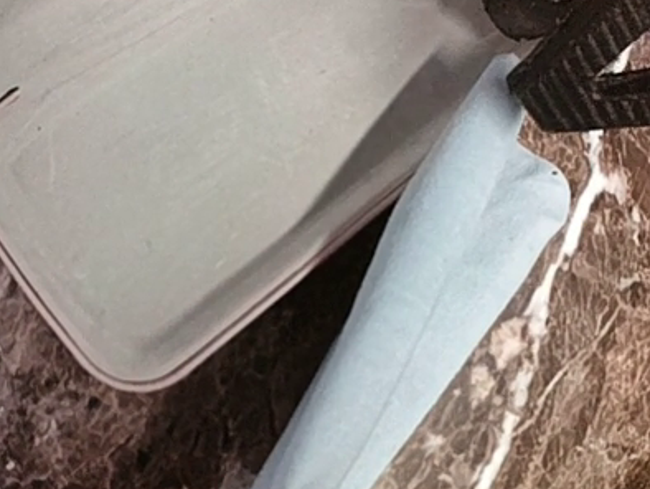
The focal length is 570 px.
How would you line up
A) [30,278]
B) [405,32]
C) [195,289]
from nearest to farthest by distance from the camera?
[30,278] → [195,289] → [405,32]

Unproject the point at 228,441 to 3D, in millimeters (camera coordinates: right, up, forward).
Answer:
(-22, -46, 125)

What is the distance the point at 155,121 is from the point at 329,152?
4.2 centimetres

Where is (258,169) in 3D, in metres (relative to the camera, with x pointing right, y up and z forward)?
(-0.015, 0.017, 0.130)

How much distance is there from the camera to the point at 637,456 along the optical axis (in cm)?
16.3

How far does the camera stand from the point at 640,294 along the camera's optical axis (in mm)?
167

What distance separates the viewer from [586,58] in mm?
99

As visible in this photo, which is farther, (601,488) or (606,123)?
(601,488)

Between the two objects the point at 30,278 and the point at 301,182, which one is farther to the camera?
the point at 301,182

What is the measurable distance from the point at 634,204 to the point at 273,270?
0.125 meters

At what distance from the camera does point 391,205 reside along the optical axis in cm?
13.9

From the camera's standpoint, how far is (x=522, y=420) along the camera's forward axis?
0.149m

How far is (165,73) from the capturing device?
0.410ft

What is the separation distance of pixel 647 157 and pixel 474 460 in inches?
4.58

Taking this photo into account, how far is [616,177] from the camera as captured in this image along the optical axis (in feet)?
0.549

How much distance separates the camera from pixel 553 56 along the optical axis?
0.102m

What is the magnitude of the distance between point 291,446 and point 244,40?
9.3 centimetres

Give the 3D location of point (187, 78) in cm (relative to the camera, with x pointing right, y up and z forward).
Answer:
(-3.2, 3.9, 12.6)

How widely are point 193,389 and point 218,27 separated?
0.283 ft

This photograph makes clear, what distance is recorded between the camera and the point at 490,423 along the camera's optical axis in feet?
0.479

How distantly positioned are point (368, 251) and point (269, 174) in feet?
0.101

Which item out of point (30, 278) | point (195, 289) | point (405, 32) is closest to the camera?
point (30, 278)
